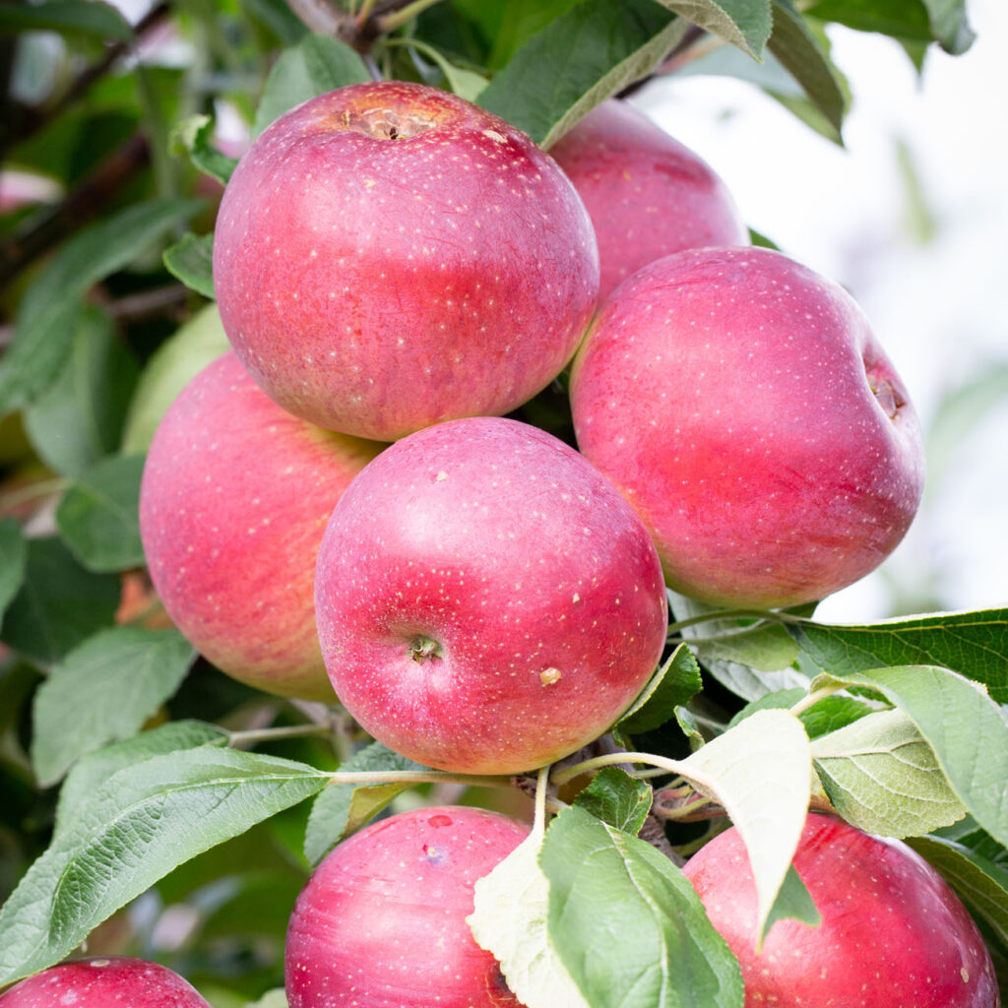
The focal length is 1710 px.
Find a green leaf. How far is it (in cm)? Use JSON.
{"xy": [758, 791], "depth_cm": 31.3}
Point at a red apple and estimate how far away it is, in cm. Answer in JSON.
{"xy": [402, 262], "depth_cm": 35.4}
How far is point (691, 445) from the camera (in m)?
0.366
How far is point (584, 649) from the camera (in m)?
0.336
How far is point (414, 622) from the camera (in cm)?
33.8
